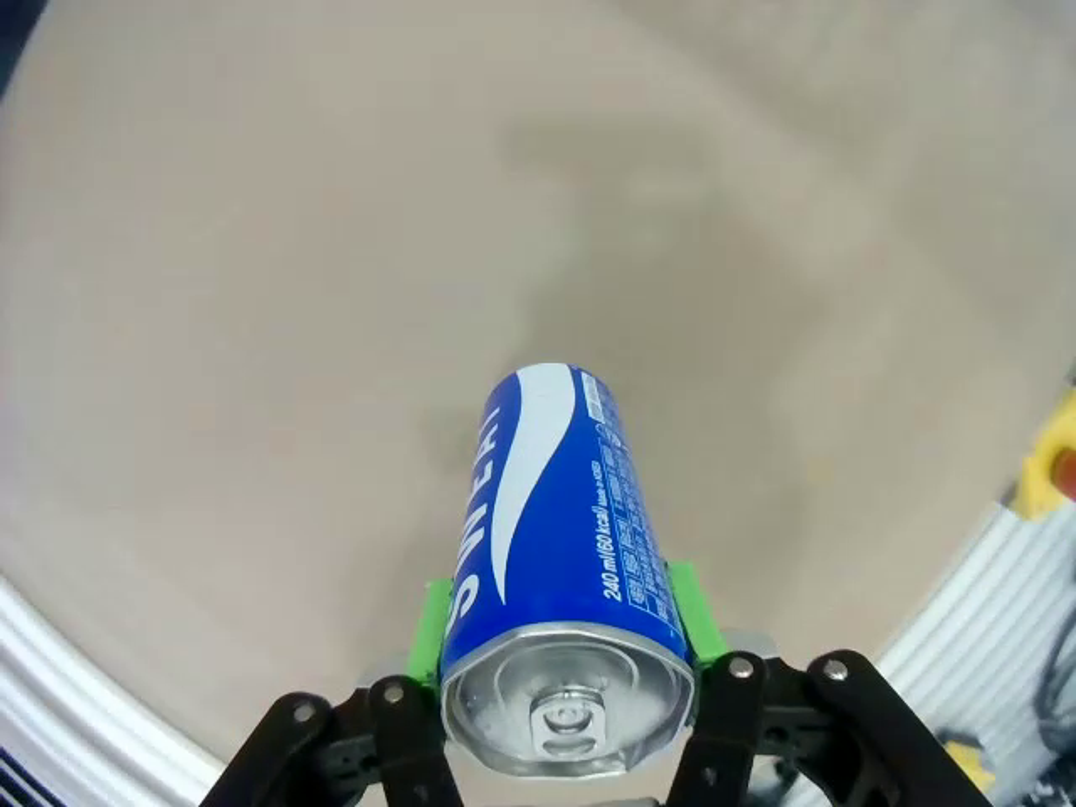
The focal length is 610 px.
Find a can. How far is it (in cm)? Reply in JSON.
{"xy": [565, 671], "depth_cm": 11.1}
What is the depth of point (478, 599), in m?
0.115
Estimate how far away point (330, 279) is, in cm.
24.2
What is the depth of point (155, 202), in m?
0.233
